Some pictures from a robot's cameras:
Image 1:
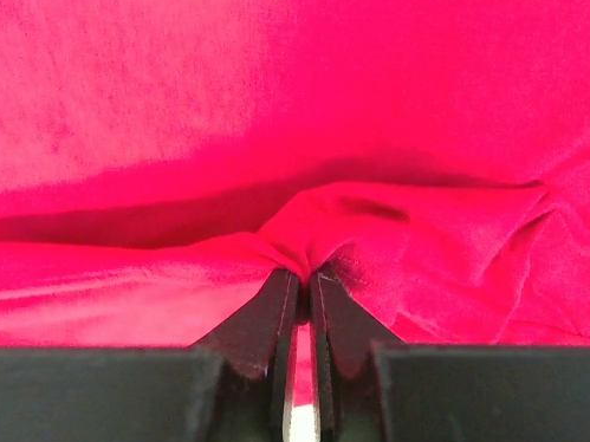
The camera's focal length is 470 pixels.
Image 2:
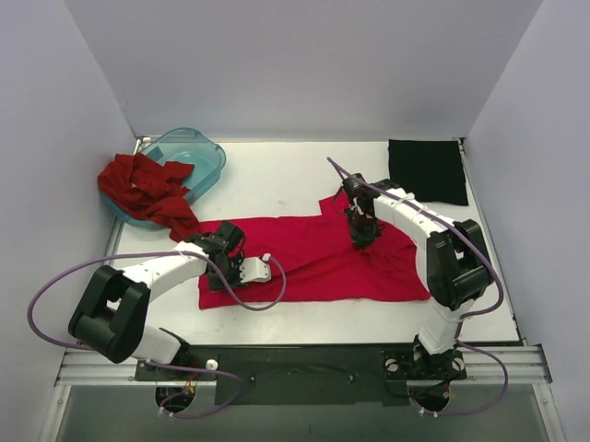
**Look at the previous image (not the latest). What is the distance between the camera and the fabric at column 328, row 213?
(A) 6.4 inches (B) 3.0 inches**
(A) 6.4 inches

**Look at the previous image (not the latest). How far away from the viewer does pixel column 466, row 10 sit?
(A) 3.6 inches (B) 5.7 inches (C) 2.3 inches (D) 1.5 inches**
(B) 5.7 inches

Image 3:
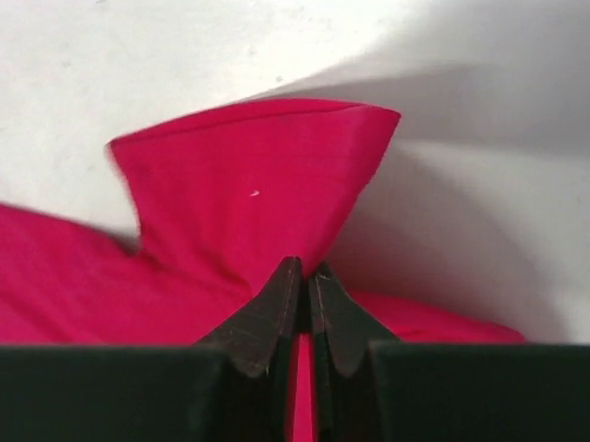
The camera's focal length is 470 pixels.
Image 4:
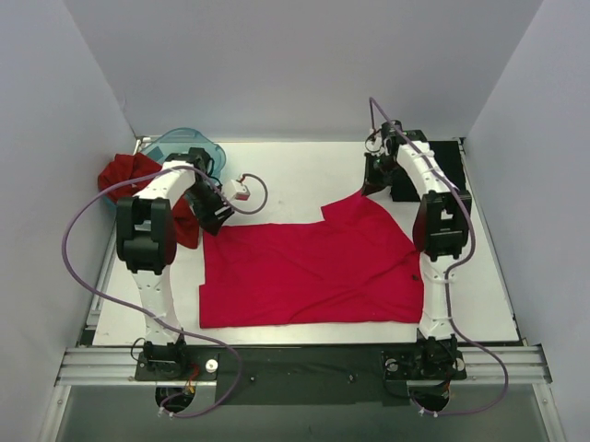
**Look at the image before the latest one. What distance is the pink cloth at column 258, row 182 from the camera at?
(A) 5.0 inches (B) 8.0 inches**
(B) 8.0 inches

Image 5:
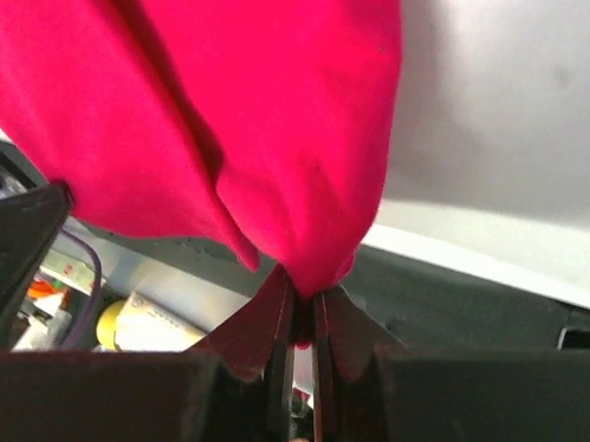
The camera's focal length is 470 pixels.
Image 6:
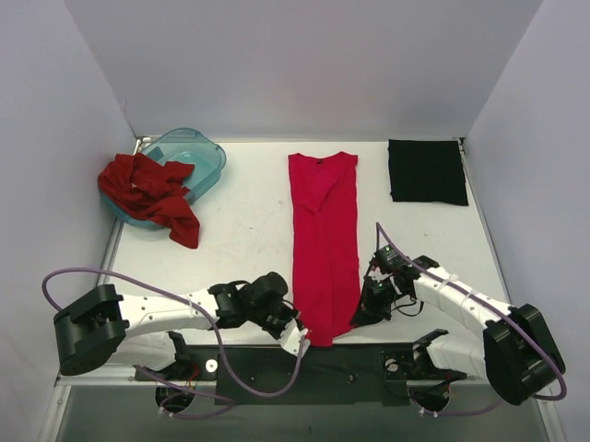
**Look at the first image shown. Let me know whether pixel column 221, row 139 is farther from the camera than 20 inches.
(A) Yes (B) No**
(B) No

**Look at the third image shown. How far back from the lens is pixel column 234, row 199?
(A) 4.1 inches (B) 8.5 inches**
(B) 8.5 inches

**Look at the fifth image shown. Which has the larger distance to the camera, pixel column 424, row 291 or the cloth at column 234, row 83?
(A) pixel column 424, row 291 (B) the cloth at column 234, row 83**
(A) pixel column 424, row 291

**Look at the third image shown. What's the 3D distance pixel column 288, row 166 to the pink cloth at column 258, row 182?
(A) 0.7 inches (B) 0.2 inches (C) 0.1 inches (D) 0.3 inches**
(A) 0.7 inches

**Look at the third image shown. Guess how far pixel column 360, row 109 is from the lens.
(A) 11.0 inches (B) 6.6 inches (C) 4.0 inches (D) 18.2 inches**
(B) 6.6 inches

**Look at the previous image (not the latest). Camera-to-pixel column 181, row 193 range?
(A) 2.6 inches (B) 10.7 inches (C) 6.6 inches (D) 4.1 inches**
(C) 6.6 inches

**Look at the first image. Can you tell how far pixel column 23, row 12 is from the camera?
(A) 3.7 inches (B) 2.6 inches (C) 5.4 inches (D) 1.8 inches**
(C) 5.4 inches

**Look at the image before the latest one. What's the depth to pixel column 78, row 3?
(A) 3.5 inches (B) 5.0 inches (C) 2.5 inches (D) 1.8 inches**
(B) 5.0 inches

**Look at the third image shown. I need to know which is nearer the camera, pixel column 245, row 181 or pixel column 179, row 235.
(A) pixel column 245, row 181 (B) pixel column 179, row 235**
(A) pixel column 245, row 181

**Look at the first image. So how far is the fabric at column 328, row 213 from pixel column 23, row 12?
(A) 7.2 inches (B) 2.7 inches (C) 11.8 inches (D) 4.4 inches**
(D) 4.4 inches

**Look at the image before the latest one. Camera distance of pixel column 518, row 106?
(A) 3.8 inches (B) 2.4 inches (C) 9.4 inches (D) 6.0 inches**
(A) 3.8 inches

